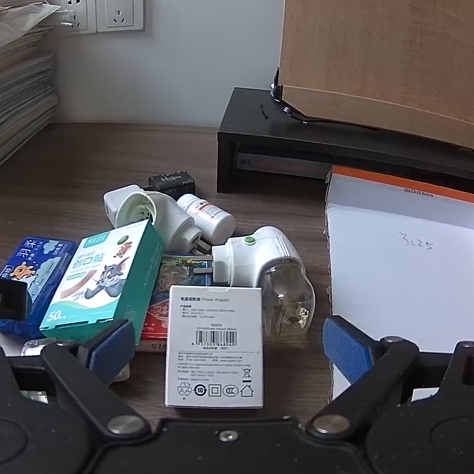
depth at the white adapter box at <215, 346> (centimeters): 20.2
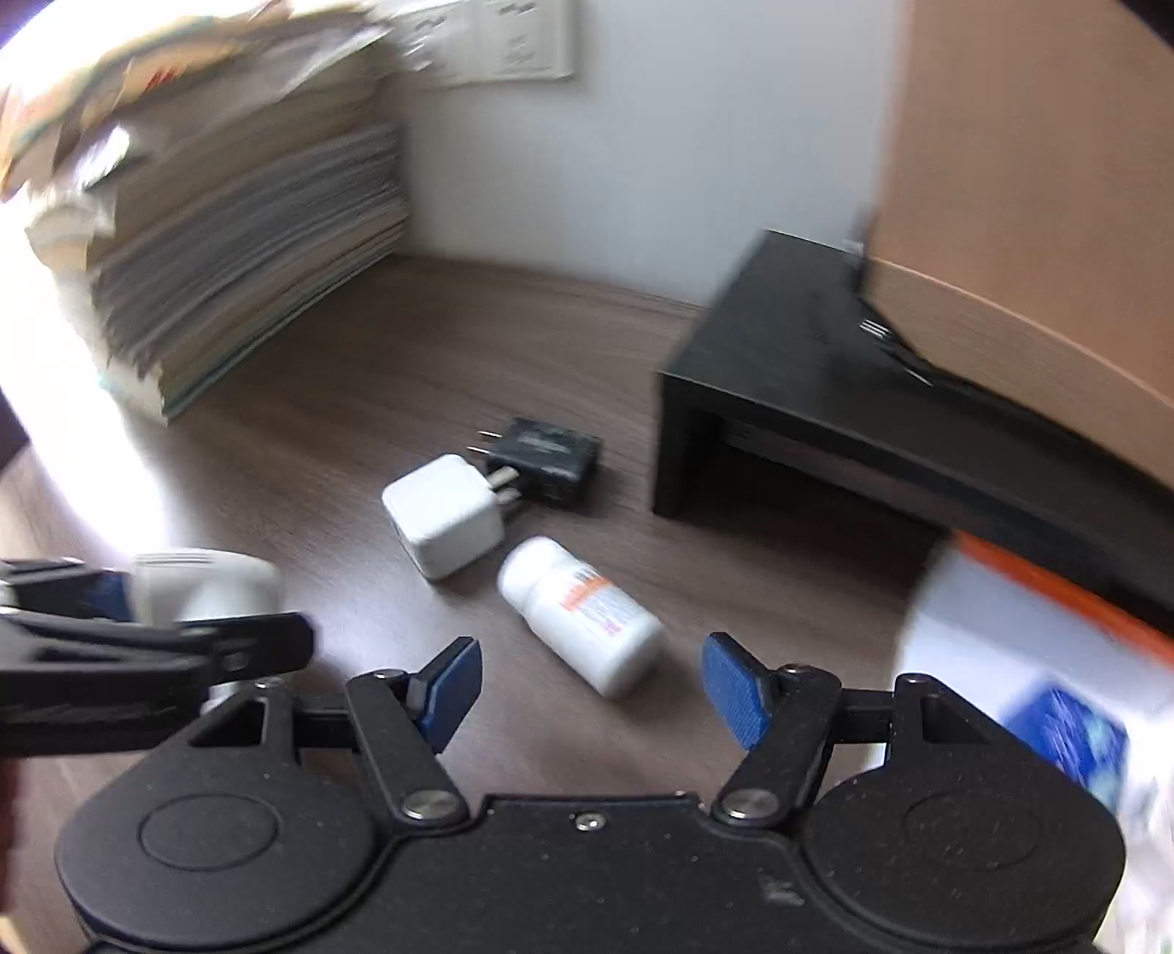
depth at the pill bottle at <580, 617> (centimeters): 17.8
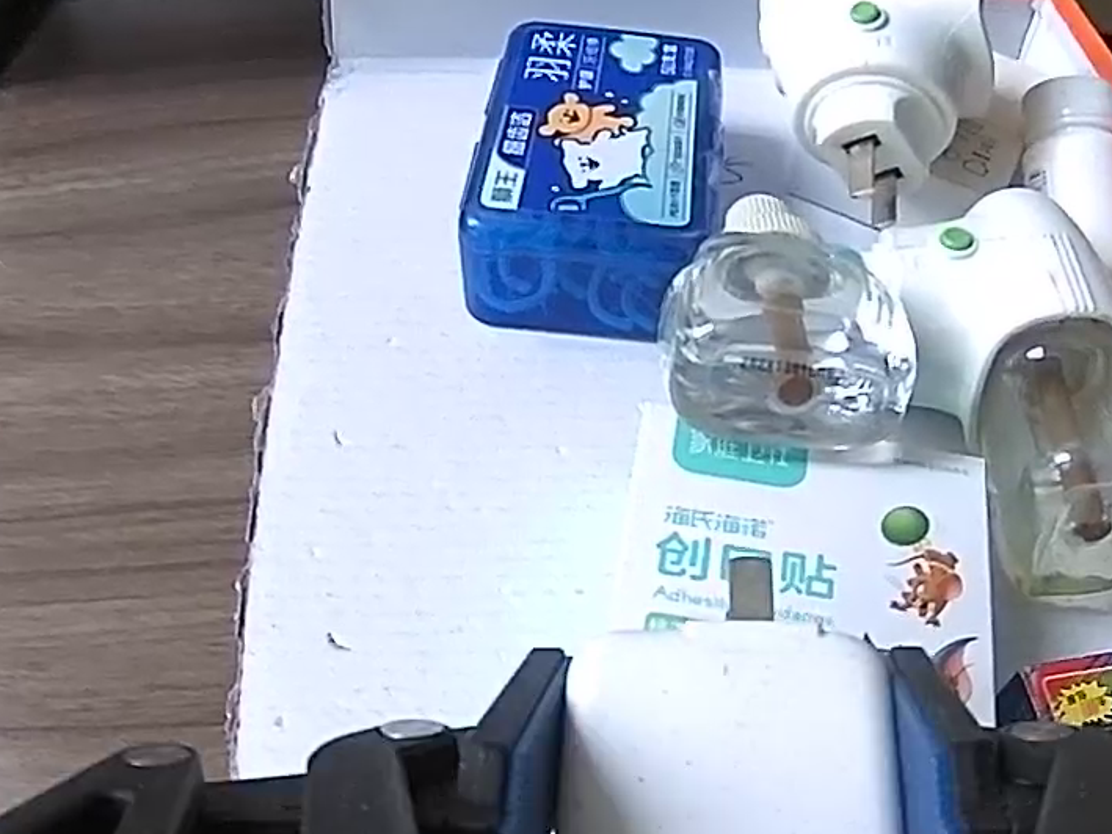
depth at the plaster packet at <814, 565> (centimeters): 20.6
